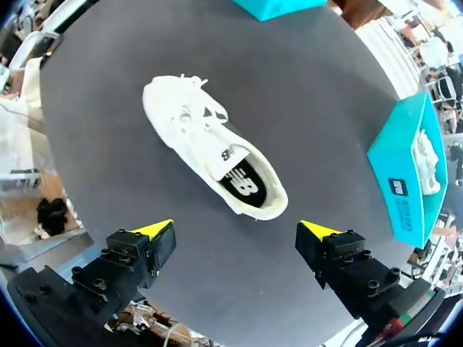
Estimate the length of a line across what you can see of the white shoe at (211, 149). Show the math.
Actual size ≈ 7.1 cm
Edge pixels: (190, 167), (234, 132)
Size in the image = √((234 − 190)² + (167 − 132)²) = 56 px
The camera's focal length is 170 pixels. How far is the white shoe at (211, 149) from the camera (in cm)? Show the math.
Depth = focal length × actual size ÷ size in the image = 170 × 7.1 ÷ 56 = 21.6 cm
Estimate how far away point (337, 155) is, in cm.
32.6
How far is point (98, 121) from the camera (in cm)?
27.5
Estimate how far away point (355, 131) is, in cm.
33.3
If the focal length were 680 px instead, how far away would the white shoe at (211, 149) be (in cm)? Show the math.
Depth = focal length × actual size ÷ size in the image = 680 × 7.1 ÷ 56 = 86.2 cm
